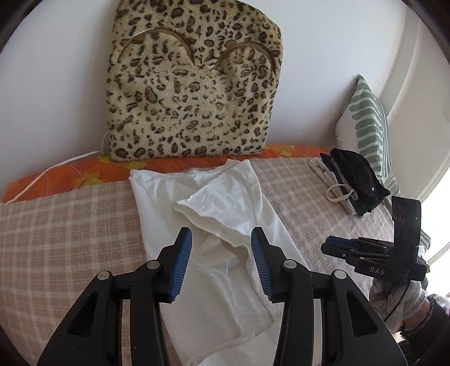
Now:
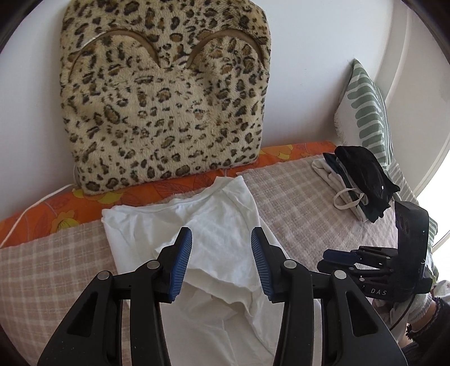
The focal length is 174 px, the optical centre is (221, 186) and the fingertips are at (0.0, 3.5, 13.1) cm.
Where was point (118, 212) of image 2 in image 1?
[145, 173]
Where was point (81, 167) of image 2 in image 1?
[114, 135]
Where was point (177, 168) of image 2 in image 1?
[197, 148]
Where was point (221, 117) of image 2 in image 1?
[236, 111]
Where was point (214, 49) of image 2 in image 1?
[237, 56]
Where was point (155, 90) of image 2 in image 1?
[188, 82]
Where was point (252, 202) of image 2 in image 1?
[256, 181]
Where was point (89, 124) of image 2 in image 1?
[129, 99]
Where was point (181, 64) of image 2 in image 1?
[211, 64]
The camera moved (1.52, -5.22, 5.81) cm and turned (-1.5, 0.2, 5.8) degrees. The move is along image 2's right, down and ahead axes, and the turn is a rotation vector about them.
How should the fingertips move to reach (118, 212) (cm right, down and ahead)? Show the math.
In image 1: (145, 173)
Lens distortion: too large to triangulate
Depth ~ 21.3 cm
Right of the camera ~ -14.6 cm
Down from the camera ~ 3.6 cm
Offset = (right, down, depth) - fingertips = (-14.6, 3.6, 21.3) - (0.0, 3.5, 13.1) = (-14.6, 0.1, 8.2) cm
Between the fingers? no
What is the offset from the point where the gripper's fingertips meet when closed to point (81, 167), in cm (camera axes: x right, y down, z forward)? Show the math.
In image 1: (114, 135)
Lens distortion: too large to triangulate
Depth ~ 21.1 cm
Right of the camera ~ -22.7 cm
Down from the camera ~ -3.0 cm
Offset = (right, down, depth) - fingertips = (-22.7, -3.0, 21.1) - (0.0, 3.5, 13.1) = (-22.7, -6.5, 8.0) cm
Between the fingers? no
